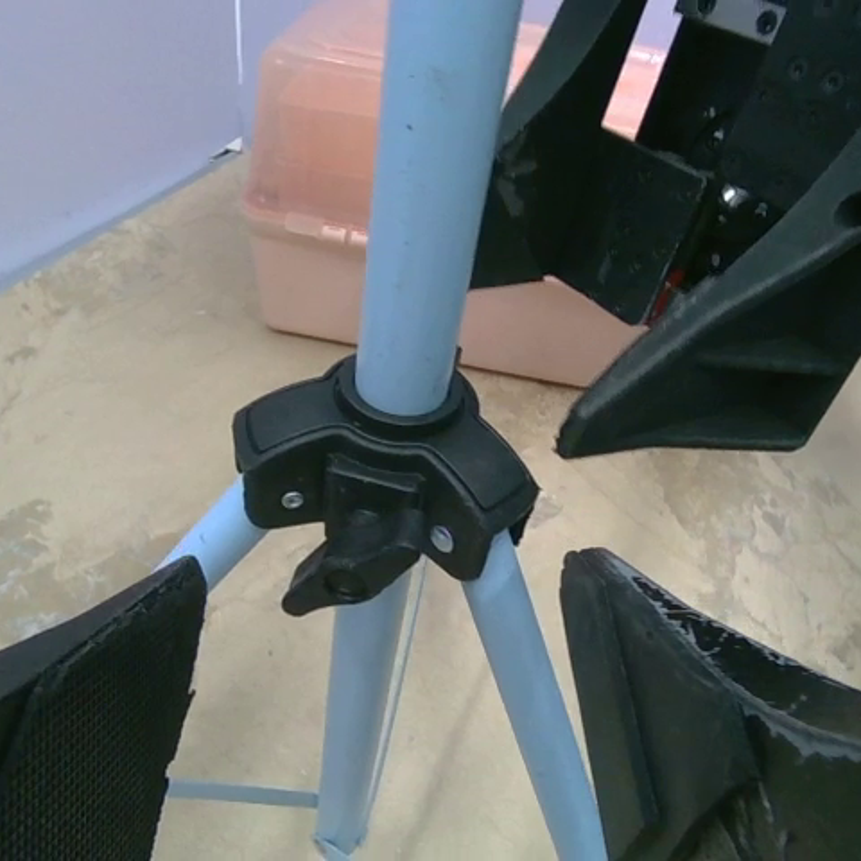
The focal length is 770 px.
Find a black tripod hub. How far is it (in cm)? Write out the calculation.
Position in the image: (415, 485)
Edge pixels: (244, 502), (509, 447)
Size in the image = sqrt((509 - 244)^2 + (502 - 447)^2) = 271 px
Physical size: about 5.3 cm
Depth = focal length * physical size / size in the image = 770 * 5.3 / 271 = 15.1 cm
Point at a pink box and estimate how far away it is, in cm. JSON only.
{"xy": [537, 332], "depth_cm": 56.7}
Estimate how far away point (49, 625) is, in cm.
40.2
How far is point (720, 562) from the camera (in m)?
0.501
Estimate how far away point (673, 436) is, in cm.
18.4
